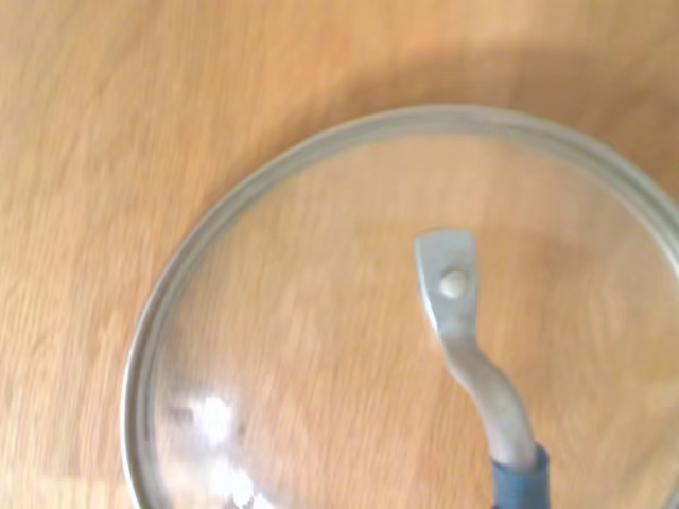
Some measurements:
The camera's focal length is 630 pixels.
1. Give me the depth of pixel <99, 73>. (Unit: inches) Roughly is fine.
about 6 in
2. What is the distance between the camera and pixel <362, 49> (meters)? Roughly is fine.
about 0.16 m
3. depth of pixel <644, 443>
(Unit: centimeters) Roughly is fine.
about 21 cm
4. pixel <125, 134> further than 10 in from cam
no
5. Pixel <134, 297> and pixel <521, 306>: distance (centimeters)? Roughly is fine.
about 11 cm
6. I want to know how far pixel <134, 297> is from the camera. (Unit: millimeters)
about 167 mm
